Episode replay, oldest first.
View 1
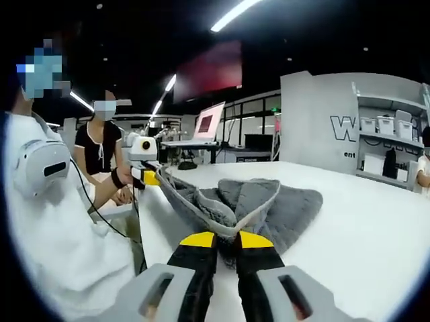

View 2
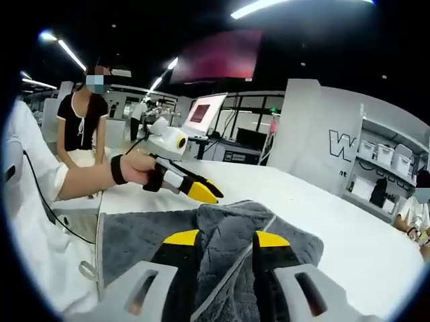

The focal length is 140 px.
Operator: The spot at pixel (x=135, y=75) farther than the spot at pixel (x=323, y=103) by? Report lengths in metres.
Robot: 1.59
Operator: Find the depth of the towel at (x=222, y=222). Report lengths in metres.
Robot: 0.21
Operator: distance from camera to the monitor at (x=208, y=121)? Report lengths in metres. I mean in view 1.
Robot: 0.85
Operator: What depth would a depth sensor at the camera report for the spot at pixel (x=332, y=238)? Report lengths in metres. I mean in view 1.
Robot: 0.15
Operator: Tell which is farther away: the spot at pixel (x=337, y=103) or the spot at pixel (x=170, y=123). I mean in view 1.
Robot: spot at pixel (x=170, y=123)
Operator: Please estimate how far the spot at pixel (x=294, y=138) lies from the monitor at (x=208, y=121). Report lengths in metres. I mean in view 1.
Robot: 2.31
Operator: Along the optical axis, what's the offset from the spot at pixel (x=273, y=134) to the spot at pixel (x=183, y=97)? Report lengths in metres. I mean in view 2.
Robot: 2.74
